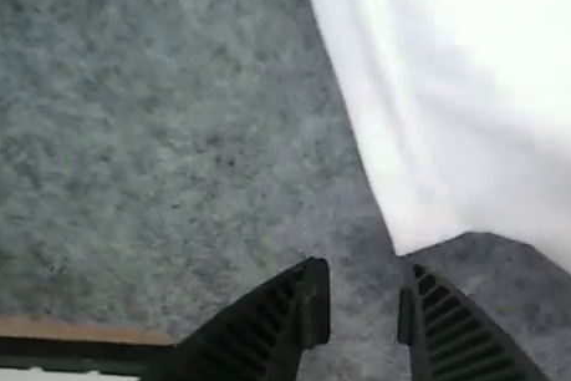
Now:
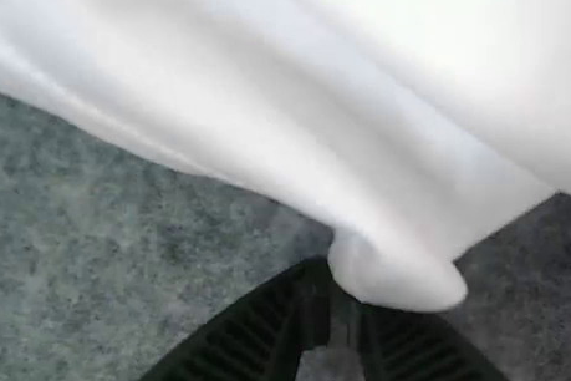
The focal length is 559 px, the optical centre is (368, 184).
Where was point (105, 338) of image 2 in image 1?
[350, 193]
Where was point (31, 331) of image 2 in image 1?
[291, 165]
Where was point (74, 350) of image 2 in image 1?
[318, 194]
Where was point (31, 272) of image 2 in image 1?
[318, 113]
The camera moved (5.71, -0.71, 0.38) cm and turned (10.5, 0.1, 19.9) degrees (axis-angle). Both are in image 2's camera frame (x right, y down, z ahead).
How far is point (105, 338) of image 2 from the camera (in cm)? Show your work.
In image 1: (350, 193)
Lens distortion: small
With the camera's turn undone = (350, 193) rotated by (-10.5, -0.1, -19.9) degrees = (371, 301)
Parallax in x = 371 − 105 = 266 px
Pixels from centre = 371 − 368 = 3 px
Depth = (focal length × move right − pixels from centre × move ahead) / parallax = (559 × 5.71 − 3 × 0.38) / 266 = (3191.89 − 1.14) / 266 = 3190.75 / 266 = 12.0 cm
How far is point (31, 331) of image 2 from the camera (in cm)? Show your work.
In image 1: (291, 165)
Lens distortion: small
With the camera's turn undone = (291, 165) rotated by (-10.5, -0.1, -19.9) degrees = (305, 294)
Parallax in x = 305 − 31 = 274 px
Pixels from centre = 305 − 368 = -63 px
Depth = (focal length × move right − pixels from centre × move ahead) / parallax = (559 × 5.71 − (-63) × 0.38) / 274 = (3191.89 − (-23.94)) / 274 = 3215.83 / 274 = 11.7 cm
